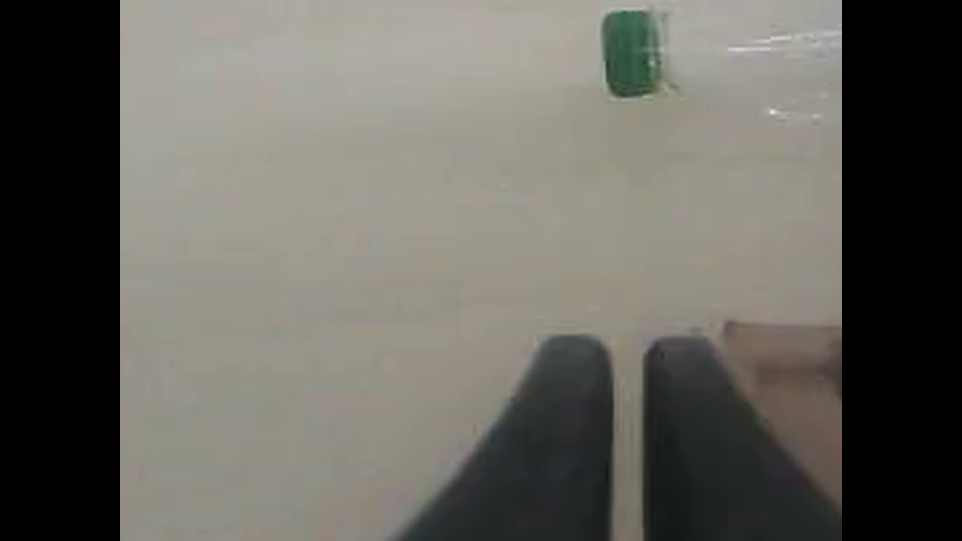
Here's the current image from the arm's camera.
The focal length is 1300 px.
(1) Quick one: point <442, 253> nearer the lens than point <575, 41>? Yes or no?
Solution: yes
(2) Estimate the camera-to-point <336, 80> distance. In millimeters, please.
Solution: 573
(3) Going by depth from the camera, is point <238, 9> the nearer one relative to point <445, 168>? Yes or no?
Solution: no
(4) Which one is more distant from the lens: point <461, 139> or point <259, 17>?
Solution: point <259, 17>
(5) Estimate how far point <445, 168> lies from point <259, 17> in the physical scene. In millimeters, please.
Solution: 182
